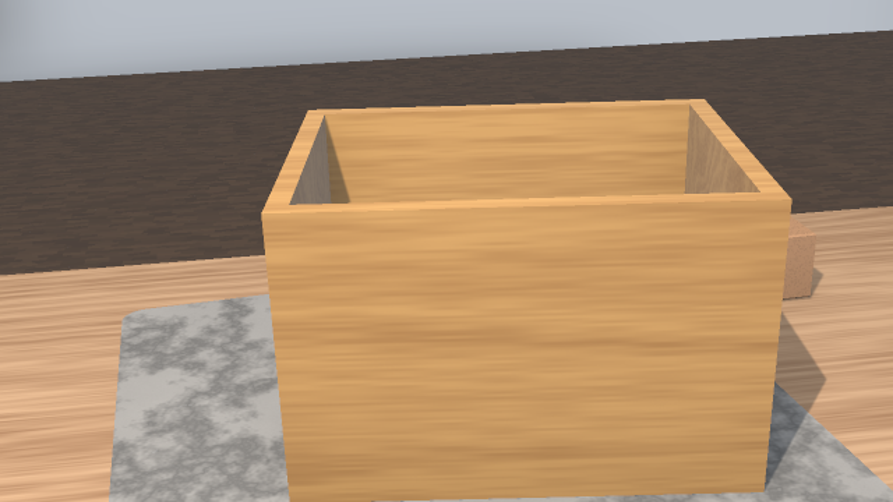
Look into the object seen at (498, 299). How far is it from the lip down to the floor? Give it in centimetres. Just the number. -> 10.4
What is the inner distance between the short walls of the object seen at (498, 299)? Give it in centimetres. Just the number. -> 15.6
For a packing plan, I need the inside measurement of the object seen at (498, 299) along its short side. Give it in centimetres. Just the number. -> 11.5
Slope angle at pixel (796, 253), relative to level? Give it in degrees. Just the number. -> 90
